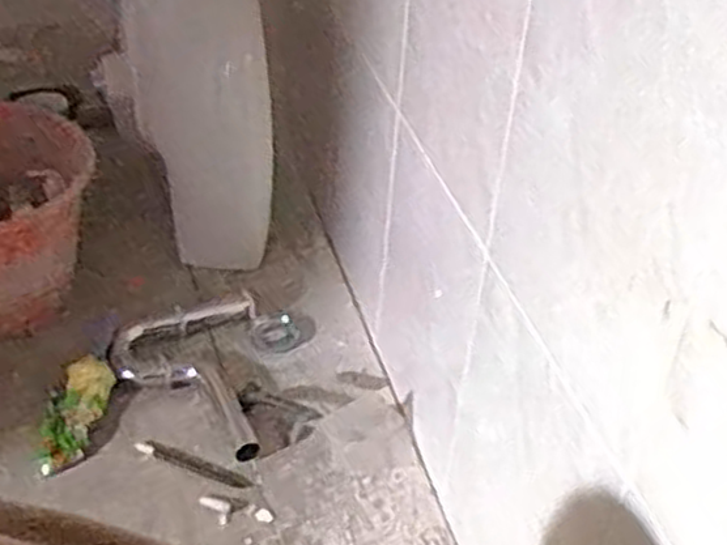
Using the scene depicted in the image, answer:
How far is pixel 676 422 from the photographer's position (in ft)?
1.844

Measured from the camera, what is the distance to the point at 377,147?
4.164ft

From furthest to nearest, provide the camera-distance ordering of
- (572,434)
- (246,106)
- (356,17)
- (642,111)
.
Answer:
(246,106) > (356,17) > (572,434) > (642,111)

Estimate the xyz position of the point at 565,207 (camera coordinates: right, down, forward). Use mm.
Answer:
(144, -47, 673)

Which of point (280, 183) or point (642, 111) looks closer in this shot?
point (642, 111)

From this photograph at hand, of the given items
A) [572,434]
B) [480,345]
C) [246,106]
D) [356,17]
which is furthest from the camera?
[246,106]

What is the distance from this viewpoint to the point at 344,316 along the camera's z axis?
1221mm

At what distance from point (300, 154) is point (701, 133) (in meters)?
0.844

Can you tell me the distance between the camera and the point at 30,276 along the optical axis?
3.745 feet

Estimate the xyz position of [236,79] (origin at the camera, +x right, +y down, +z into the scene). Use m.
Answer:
(-0.164, -0.251, 1.238)

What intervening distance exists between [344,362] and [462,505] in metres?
0.270

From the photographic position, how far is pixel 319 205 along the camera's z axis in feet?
4.361

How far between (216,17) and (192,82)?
11.3 cm

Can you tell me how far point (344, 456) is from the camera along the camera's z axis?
1073mm

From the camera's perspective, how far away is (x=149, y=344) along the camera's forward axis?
1.173 meters

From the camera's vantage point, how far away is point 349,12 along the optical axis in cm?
113.0

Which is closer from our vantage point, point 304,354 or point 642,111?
point 642,111

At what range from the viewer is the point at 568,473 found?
713 mm

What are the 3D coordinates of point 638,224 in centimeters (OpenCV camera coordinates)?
(16.9, -3.0, 57.6)

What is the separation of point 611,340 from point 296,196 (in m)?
0.746

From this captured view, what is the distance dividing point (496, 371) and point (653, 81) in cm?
36.2

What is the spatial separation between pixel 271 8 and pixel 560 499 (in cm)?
70.6

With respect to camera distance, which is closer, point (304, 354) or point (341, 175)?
point (304, 354)
